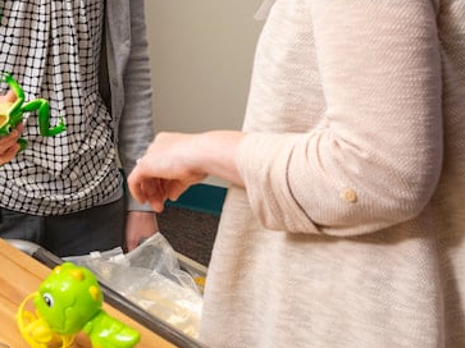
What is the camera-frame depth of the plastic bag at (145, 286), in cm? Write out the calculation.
Edges: (73, 259), (198, 337)
True size parallel to the image plane ≈ 20.8 cm
Size in pixels = √((198 - 73)² + (337 - 259)²) = 147 px
Focal length ≈ 1200 px
Distance from the camera = focal length · true size / size in pixels = 1200 · 20.8 / 147 = 169.8 cm
